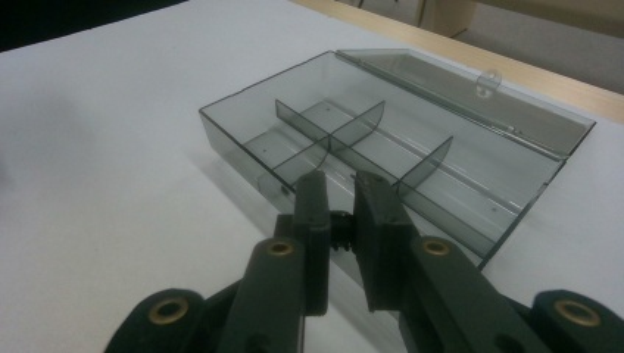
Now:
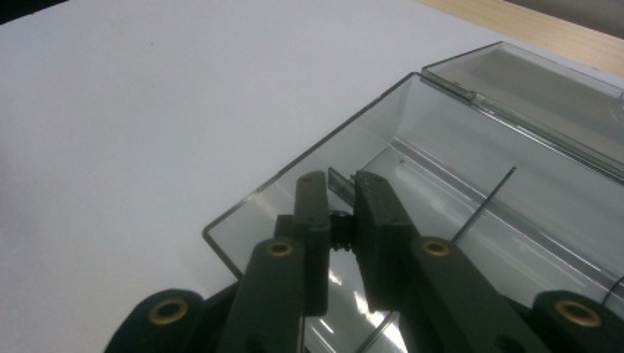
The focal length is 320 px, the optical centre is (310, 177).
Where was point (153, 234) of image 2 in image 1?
[167, 143]
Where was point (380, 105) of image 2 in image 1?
[307, 66]
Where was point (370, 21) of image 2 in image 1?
[325, 37]
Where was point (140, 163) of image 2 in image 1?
[161, 110]
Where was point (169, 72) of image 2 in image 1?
[184, 63]
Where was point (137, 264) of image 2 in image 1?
[156, 156]
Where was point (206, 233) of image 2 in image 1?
[202, 111]
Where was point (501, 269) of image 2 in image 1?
[375, 160]
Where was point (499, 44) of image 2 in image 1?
[407, 51]
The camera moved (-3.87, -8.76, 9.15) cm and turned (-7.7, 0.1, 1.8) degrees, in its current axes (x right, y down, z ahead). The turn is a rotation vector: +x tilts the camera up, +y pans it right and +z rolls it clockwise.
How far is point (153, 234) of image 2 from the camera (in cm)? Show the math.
Match in image 1: (167, 143)
Lens distortion: small
Without the rotation = (167, 143) rotated by (7.7, -0.1, -1.8) degrees = (161, 103)
Disparity in y = 103 − 234 = -131 px
Pixels from centre = 103 − 177 = -74 px
Depth = (focal length × move down − pixels from centre × move ahead) ÷ disparity = (320 × (-8.76) − (-74) × 9.15) ÷ (-131) = (-2803.2 − (-677.1)) ÷ (-131) = -2126.1 ÷ (-131) = 16.2 cm
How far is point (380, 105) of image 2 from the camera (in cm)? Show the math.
Match in image 1: (307, 66)
Lens distortion: small
Without the rotation = (307, 66) rotated by (7.7, -0.1, -1.8) degrees = (302, 15)
Disparity in y = 15 − 105 = -90 px
Pixels from centre = 15 − 177 = -162 px
Depth = (focal length × move down − pixels from centre × move ahead) ÷ disparity = (320 × (-8.76) − (-162) × 9.15) ÷ (-90) = (-2803.2 − (-1482.3)) ÷ (-90) = -1320.9 ÷ (-90) = 14.7 cm
